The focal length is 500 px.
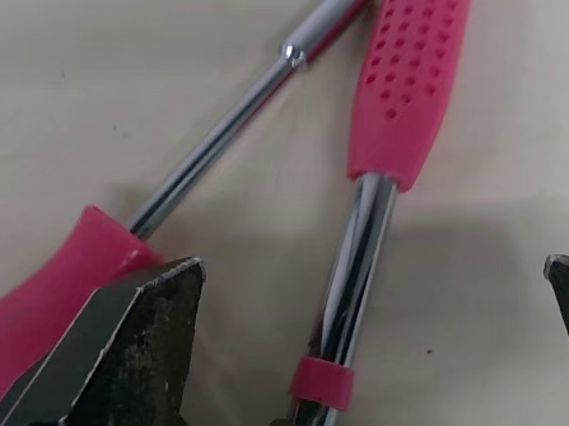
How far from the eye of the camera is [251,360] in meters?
0.105

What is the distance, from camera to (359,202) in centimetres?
10.7

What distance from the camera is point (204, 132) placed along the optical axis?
0.123 metres

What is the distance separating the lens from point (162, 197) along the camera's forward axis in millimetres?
116

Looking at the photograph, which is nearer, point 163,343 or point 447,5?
point 163,343

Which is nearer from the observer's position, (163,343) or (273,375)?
(163,343)

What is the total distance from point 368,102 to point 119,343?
75 millimetres

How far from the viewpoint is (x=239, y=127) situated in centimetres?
12.2

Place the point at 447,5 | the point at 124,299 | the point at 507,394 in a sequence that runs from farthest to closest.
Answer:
the point at 447,5, the point at 507,394, the point at 124,299

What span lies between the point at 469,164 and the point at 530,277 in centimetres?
2.9

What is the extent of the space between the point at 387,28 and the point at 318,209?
46 mm

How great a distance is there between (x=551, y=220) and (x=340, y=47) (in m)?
0.067

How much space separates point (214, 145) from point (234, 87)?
0.67 inches

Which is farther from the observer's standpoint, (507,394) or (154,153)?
(154,153)

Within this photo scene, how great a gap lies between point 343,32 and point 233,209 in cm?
5.5

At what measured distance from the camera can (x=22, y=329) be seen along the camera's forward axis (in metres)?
0.097

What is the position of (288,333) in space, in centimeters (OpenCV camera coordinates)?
(0.1, 2.6, 10.6)

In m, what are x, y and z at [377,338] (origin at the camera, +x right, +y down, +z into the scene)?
(0.020, 0.027, 0.102)

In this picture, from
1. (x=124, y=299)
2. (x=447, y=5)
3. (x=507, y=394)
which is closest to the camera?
(x=124, y=299)

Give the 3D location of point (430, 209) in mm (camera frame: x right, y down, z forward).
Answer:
(33, -1, 110)

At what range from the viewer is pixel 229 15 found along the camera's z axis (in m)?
0.131

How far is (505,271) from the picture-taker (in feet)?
0.344

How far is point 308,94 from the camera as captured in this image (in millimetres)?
125
